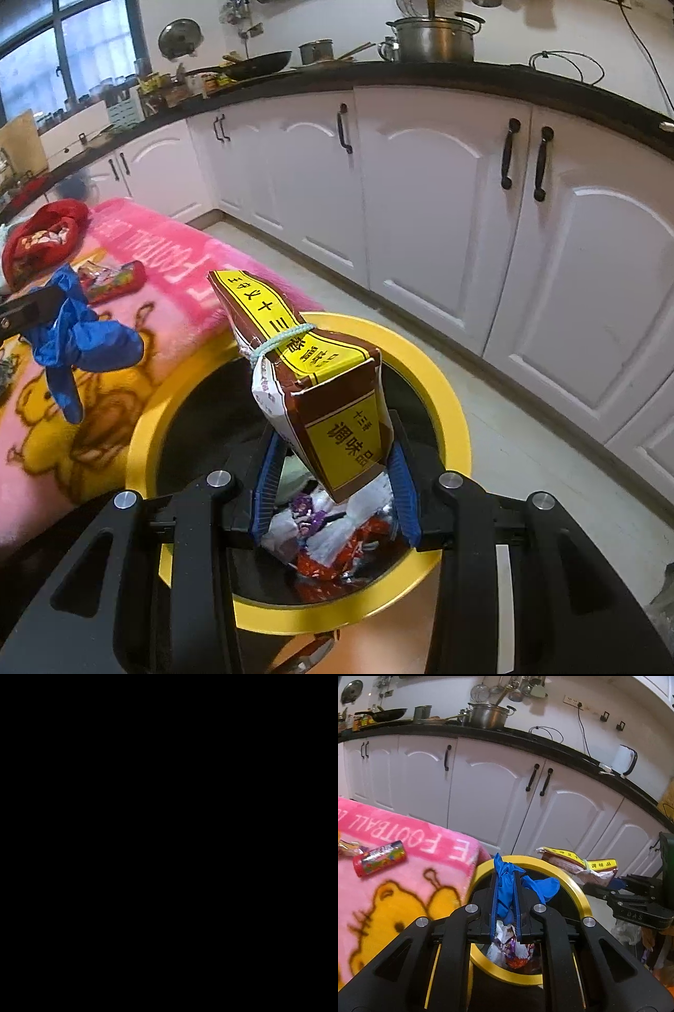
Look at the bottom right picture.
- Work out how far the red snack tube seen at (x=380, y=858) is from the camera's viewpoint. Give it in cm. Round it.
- 18 centimeters
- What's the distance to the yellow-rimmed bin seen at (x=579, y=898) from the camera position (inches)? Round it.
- 12 inches
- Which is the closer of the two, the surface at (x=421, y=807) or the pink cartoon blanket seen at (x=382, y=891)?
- The pink cartoon blanket seen at (x=382, y=891)
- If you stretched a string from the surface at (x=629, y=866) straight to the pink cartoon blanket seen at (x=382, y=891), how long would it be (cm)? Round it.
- 109 centimeters
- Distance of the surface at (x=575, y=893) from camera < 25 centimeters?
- No
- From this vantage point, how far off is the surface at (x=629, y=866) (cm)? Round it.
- 75 centimeters
